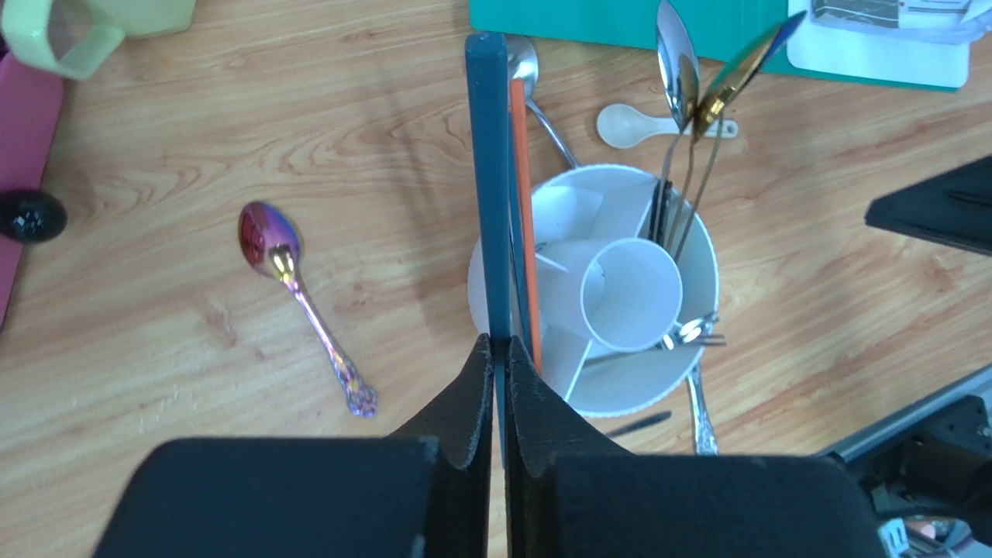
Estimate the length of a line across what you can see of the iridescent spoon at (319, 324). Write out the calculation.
Real size ≈ 16.7 cm
Endpoints: (247, 204), (374, 415)
Size in pixels = √((374 − 247)² + (415 − 204)²) = 246 px
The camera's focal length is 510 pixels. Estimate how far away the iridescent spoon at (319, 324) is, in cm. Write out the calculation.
Depth = focal length × real size ÷ size in pixels = 510 × 16.7 ÷ 246 = 34.6 cm
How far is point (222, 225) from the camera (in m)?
0.328
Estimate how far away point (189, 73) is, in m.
0.318
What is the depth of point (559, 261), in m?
0.303
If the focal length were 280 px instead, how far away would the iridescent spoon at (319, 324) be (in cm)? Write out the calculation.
Depth = focal length × real size ÷ size in pixels = 280 × 16.7 ÷ 246 = 19.0 cm
